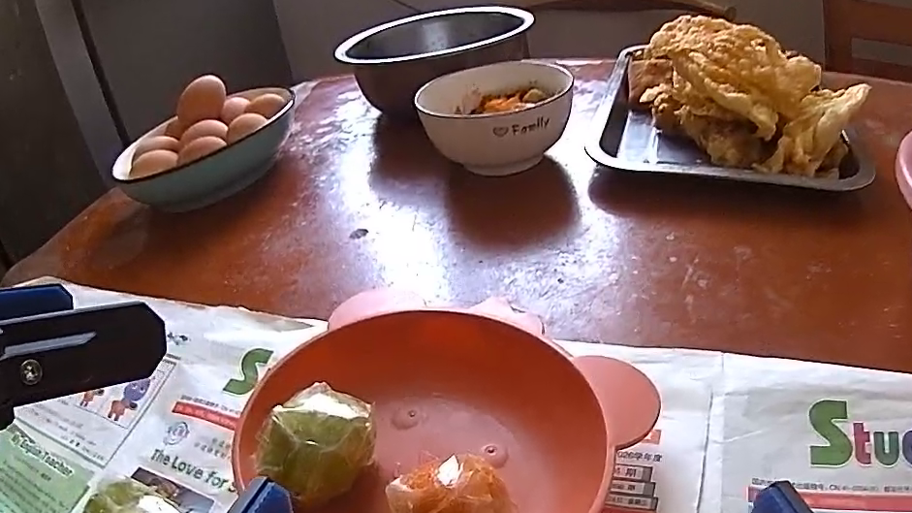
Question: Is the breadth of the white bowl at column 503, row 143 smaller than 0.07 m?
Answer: no

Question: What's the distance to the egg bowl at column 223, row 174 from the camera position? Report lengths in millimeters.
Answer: Estimated at 434 mm.

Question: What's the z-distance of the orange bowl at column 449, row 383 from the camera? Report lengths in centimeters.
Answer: Close to 26.7 cm.

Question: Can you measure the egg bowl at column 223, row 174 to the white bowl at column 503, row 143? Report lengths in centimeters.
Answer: They're about 23.8 cm apart.

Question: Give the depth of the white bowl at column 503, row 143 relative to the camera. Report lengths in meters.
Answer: Depth: 0.382 m.

